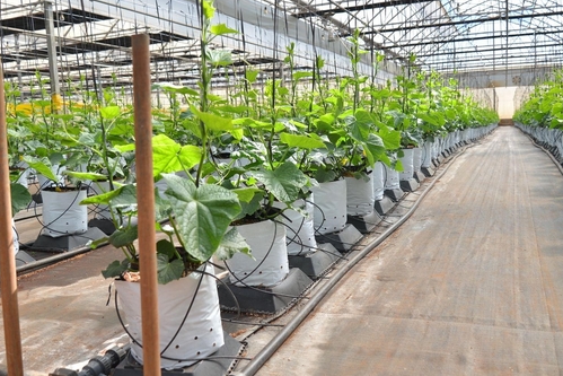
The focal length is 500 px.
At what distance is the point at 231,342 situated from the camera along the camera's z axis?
1729 mm

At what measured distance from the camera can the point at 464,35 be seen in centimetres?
2038

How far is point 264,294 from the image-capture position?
6.92 ft

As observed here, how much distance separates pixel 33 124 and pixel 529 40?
22.2m

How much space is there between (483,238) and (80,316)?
7.41 feet

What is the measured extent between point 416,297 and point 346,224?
111 centimetres

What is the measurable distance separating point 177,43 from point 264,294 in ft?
39.5

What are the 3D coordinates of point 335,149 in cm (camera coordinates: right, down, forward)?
(32, -22, 292)

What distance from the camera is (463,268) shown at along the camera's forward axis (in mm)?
2508

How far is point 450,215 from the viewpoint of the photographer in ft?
12.5

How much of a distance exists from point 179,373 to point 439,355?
829mm

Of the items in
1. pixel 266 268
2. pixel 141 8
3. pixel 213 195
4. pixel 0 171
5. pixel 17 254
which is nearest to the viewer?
pixel 0 171

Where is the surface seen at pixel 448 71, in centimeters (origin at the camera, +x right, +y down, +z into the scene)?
(880, -612, 2593)

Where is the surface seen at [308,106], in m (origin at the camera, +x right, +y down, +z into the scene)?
(0.18, -0.55, 3.36)

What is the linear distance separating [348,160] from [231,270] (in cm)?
142

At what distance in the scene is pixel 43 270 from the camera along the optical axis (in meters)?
2.92

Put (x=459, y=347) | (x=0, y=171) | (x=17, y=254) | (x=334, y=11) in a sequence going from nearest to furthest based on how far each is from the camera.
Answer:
(x=0, y=171) → (x=459, y=347) → (x=17, y=254) → (x=334, y=11)

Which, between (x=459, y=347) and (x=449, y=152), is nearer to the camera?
(x=459, y=347)

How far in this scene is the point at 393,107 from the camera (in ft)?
15.4

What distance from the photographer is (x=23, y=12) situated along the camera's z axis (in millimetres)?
8926

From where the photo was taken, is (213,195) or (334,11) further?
(334,11)

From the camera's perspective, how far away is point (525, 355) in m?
1.61
